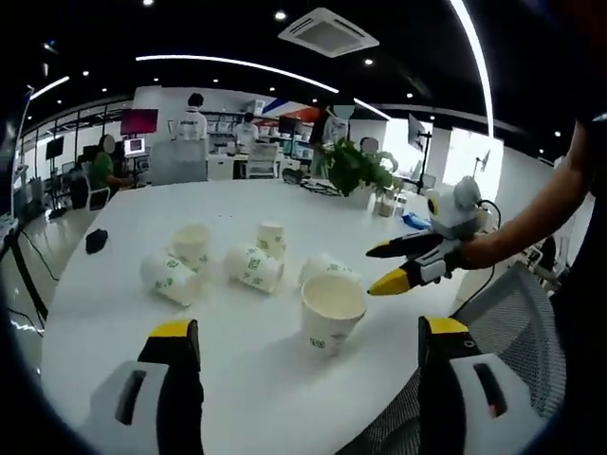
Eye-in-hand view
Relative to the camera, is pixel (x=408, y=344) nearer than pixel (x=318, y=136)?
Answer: yes
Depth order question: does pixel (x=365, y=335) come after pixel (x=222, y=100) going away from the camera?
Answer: no
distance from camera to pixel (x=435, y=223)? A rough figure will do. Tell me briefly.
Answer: Depth: 25 centimetres.
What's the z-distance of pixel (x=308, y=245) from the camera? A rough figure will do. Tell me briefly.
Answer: Somewhere near 50 centimetres.
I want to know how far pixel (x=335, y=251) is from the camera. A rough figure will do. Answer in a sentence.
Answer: I'd estimate 49 centimetres.
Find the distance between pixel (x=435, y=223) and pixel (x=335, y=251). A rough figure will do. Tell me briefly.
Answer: About 27 centimetres, straight-line.
